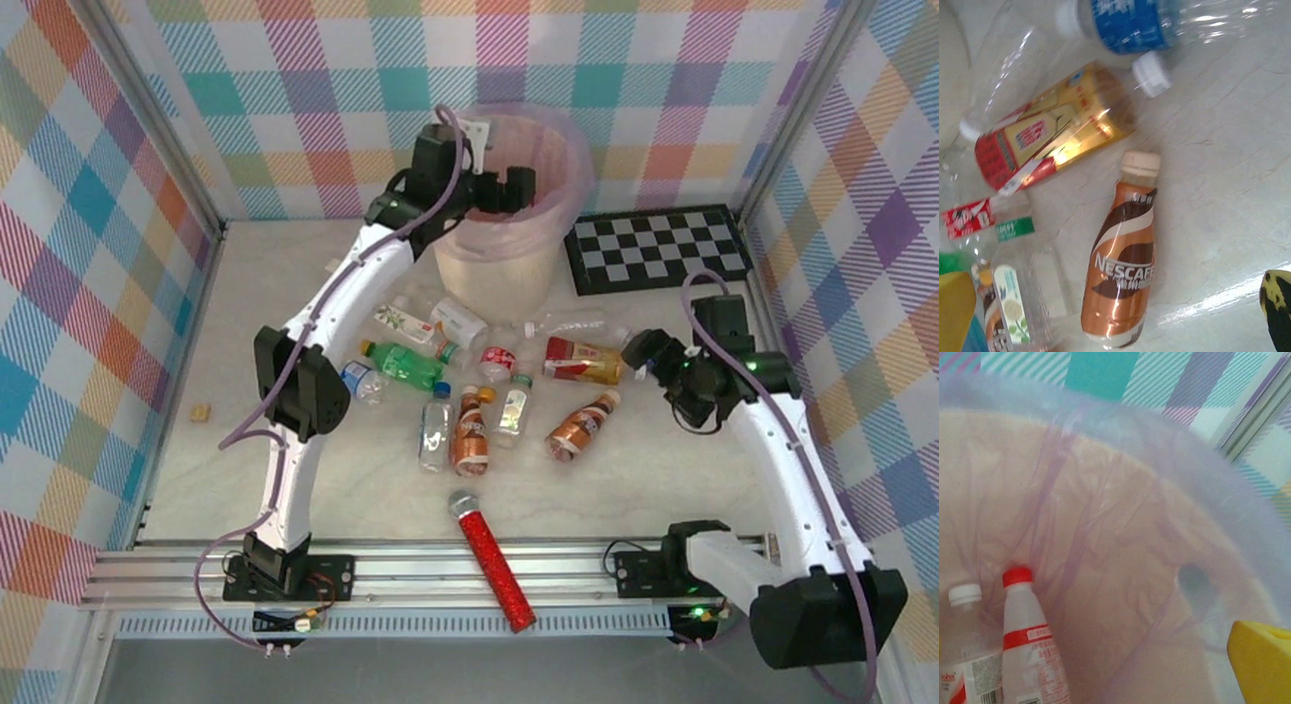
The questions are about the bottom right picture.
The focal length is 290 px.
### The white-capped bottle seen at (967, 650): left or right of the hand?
left

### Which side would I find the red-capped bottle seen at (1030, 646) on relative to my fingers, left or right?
left

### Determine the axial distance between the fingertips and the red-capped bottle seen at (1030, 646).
~11.8 cm

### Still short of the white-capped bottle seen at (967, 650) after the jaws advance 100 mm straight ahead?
yes

